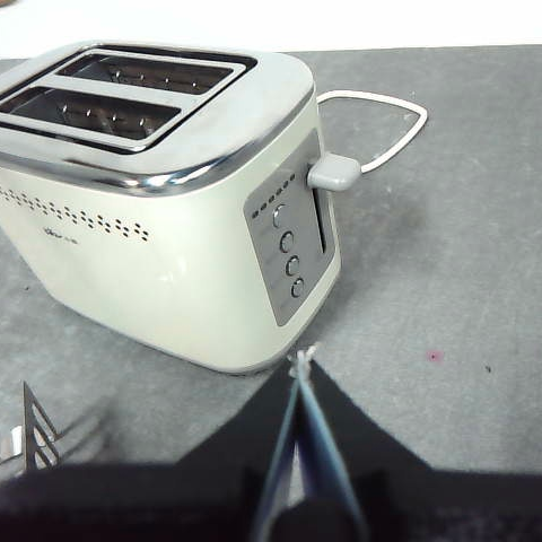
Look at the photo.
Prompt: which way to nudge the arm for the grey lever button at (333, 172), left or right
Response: Right

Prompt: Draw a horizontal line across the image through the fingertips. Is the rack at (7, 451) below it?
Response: Yes

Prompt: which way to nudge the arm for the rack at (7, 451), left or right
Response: Left

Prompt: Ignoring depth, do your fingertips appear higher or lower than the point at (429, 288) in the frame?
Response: Lower

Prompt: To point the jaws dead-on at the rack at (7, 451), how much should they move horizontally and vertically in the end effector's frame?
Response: 20.7 centimeters to the left, 17.2 centimeters down

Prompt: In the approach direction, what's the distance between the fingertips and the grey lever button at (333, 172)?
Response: 19.6 centimeters

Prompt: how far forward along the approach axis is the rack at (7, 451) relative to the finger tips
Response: 16.8 centimeters

